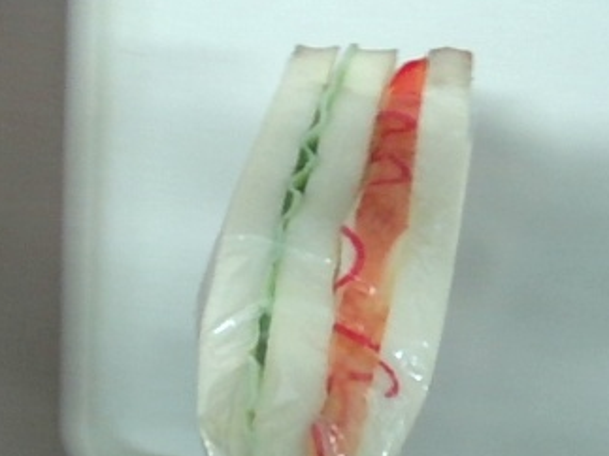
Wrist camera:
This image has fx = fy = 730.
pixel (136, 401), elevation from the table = 0.0 centimetres
